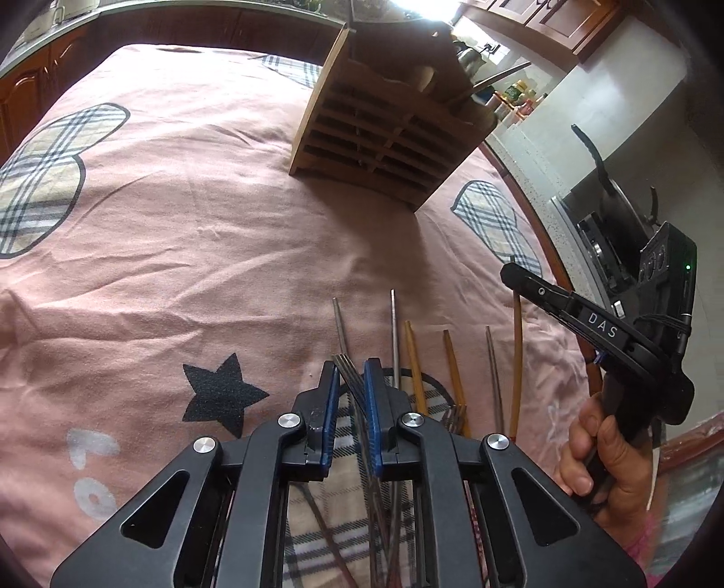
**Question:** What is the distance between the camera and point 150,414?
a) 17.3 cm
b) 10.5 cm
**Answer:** b)

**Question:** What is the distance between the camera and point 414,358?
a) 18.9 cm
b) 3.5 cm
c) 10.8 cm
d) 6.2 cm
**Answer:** a)

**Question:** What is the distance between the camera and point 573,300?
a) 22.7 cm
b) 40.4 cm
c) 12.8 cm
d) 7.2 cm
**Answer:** c)

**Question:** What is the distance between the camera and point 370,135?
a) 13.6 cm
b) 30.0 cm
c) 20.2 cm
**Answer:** c)

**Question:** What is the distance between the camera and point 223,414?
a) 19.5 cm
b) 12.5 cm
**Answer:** b)

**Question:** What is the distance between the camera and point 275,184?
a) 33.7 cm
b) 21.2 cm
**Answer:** b)

